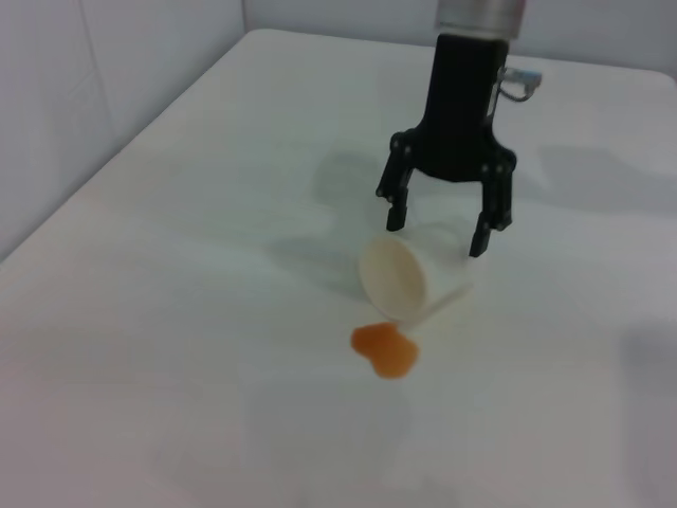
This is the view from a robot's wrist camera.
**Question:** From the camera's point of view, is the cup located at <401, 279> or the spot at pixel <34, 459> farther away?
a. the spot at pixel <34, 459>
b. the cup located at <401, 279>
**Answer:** b. the cup located at <401, 279>

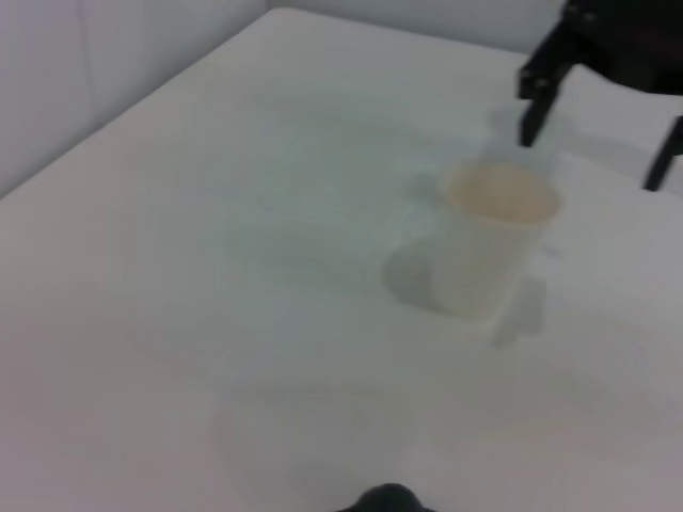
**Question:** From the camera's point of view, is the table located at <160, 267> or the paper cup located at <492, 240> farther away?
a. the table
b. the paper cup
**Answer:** a. the table

